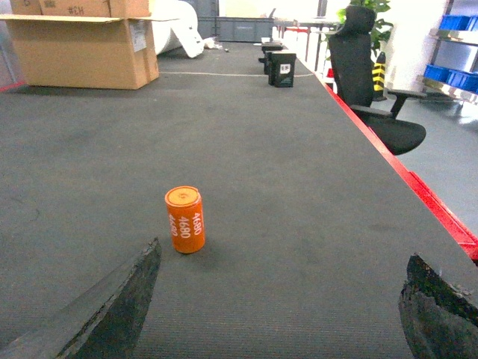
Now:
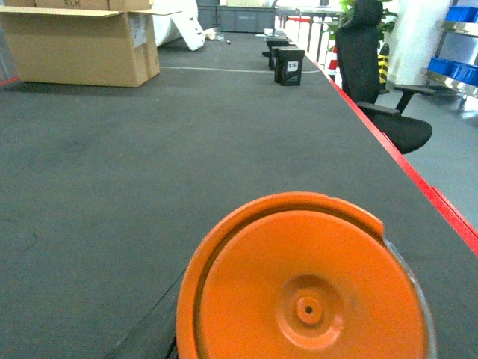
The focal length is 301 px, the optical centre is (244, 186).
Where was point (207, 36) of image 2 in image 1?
[206, 45]
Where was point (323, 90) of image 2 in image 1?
[314, 91]
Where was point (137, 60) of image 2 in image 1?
[136, 64]
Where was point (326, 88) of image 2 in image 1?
[318, 90]
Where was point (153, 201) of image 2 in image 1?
[147, 183]
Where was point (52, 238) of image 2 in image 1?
[54, 213]
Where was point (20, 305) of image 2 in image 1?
[24, 265]
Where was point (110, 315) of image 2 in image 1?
[104, 272]
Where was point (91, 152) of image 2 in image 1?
[91, 144]
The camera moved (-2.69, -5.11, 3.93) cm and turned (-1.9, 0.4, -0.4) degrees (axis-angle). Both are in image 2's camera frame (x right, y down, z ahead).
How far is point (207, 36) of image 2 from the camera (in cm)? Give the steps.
Same point in image 1: (206, 45)
Lens distortion: small
Corrected for the turn = (206, 45) rotated by (1.9, -0.4, 0.4) degrees = (204, 32)
Shift in y = 32 - 36 = -4 px, too small to triangulate
Estimated depth ≈ 224.4 cm
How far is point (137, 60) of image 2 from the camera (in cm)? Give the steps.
Same point in image 1: (136, 64)
Lens distortion: small
Corrected for the turn = (136, 64) rotated by (1.9, -0.4, 0.4) degrees = (133, 51)
Shift in y = 51 - 60 = -9 px, too small to triangulate
Estimated depth ≈ 109.6 cm
